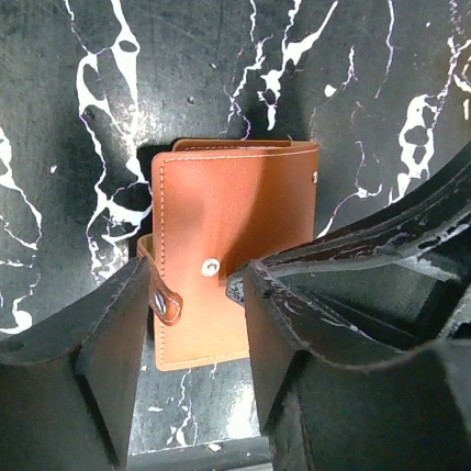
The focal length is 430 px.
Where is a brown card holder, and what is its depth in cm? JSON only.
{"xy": [234, 202], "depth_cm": 18.3}
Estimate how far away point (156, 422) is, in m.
0.222
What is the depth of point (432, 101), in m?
0.226
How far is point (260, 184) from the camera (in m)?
0.185
